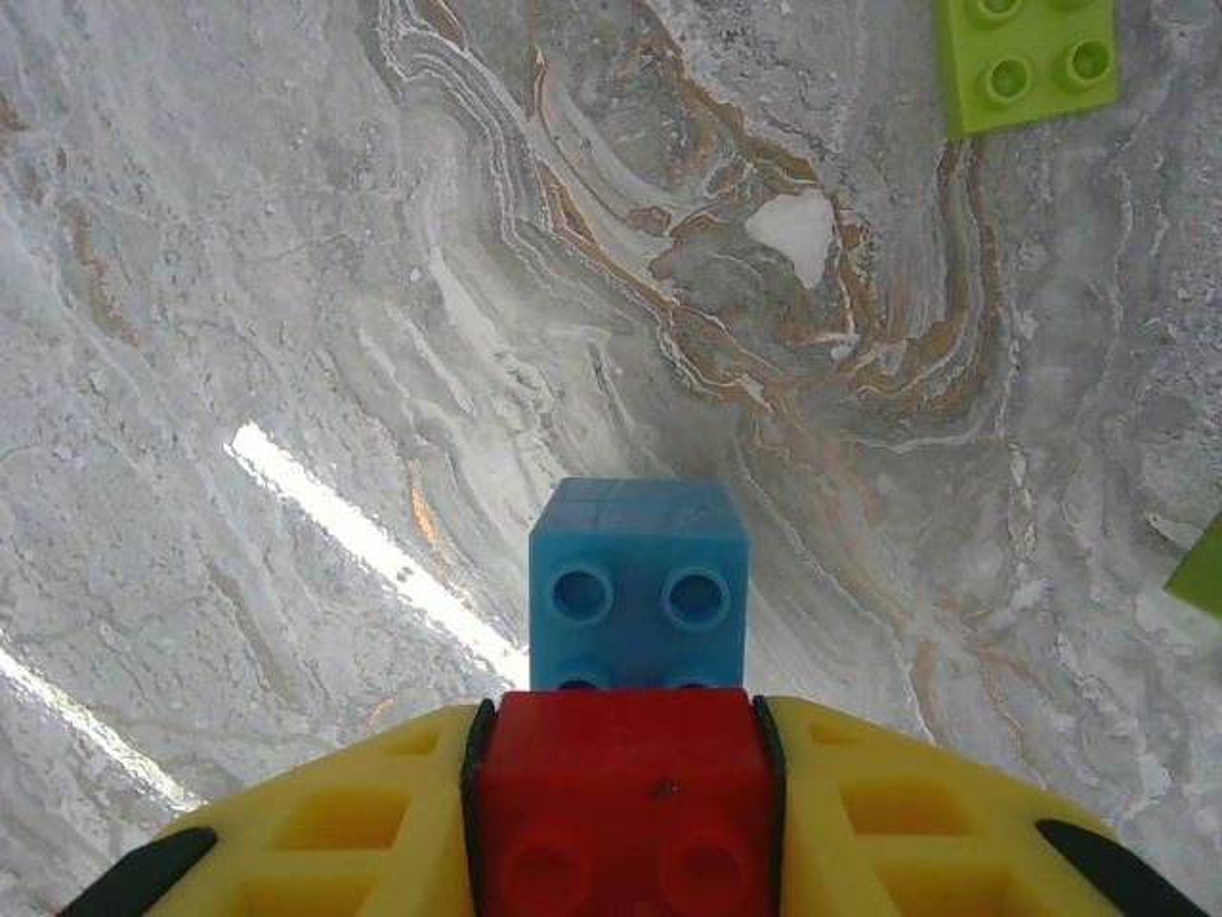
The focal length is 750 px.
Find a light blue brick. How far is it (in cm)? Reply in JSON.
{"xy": [638, 574], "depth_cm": 10.6}
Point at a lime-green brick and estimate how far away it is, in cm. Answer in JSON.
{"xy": [1026, 62], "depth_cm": 14.9}
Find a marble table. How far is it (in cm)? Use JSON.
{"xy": [287, 287], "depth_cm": 17.9}
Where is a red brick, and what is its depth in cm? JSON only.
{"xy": [625, 765], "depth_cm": 7.5}
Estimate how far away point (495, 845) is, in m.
0.075
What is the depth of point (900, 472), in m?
0.179
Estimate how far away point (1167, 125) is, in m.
0.162
